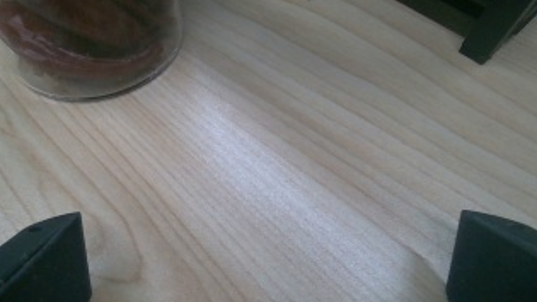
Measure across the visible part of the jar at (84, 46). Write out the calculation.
Actual size ≈ 5.4 cm
Edges: (7, 46), (179, 46)
Apparent size = 179 − 7 = 172 px
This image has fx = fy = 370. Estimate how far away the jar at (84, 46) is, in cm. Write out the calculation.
Depth = focal length × actual size / apparent size = 370 × 5.4 / 172 = 11.6 cm
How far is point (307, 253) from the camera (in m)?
0.100
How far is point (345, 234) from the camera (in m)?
0.103
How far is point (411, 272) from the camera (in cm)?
9.8
